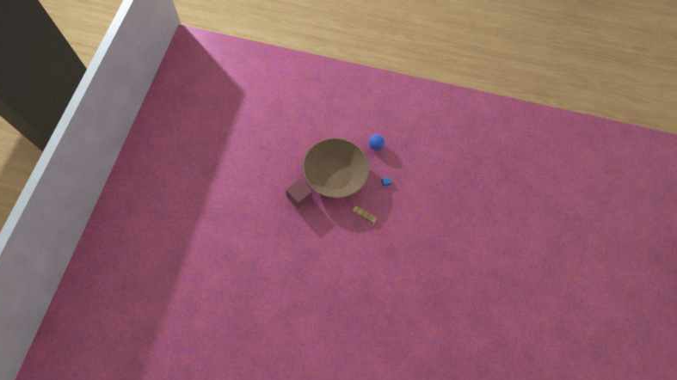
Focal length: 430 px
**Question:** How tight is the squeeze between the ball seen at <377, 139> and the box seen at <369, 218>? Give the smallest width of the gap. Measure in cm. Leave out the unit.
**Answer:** 15.8

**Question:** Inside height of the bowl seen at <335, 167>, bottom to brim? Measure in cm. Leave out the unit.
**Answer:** 3.9

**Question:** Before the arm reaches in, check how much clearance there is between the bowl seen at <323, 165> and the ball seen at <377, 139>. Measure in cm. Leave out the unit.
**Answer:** 4.0

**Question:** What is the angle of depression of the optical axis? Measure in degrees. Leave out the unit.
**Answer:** 67

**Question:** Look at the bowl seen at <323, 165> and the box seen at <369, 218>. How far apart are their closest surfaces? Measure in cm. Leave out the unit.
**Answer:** 3.2

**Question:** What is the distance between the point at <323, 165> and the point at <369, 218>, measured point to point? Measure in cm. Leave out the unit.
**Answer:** 17.8

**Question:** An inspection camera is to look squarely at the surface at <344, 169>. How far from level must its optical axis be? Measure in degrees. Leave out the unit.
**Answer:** 90

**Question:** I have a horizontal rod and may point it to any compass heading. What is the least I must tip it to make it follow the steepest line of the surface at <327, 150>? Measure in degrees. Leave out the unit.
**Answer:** 44

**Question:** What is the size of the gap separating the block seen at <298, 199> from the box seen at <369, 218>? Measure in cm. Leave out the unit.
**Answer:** 10.2

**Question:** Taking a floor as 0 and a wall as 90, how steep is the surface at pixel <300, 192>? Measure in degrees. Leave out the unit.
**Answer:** 0

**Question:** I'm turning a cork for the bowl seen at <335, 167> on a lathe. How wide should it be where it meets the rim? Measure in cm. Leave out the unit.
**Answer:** 15.4

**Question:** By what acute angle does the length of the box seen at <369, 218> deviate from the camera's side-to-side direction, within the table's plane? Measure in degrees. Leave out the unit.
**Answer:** 30

